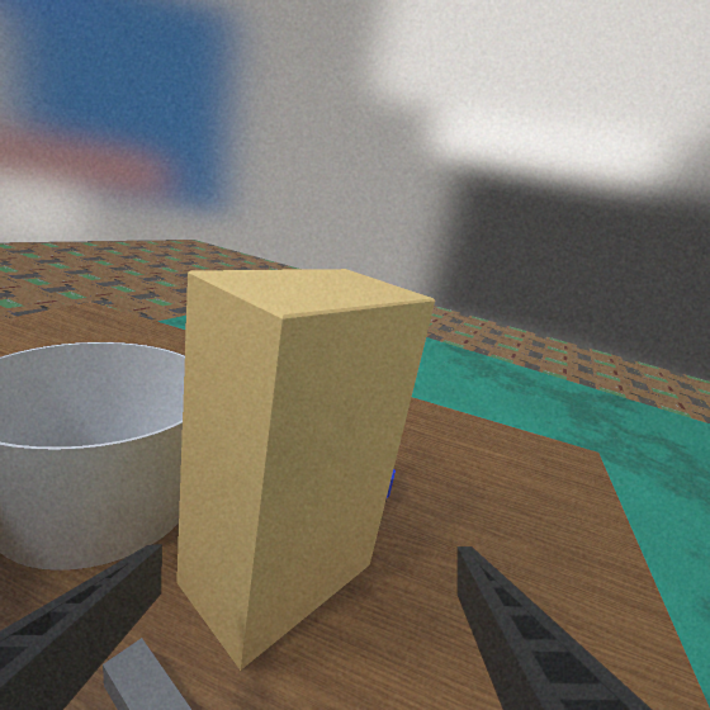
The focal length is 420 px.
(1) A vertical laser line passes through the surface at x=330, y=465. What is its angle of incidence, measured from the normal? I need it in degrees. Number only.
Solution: 90
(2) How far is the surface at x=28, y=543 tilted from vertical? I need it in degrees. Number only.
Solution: 9
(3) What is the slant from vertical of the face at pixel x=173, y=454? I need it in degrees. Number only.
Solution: 4
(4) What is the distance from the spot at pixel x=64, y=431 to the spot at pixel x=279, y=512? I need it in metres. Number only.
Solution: 0.18
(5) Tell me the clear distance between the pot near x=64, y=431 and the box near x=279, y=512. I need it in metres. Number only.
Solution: 0.02
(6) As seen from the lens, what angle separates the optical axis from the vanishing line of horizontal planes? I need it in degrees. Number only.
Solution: 21
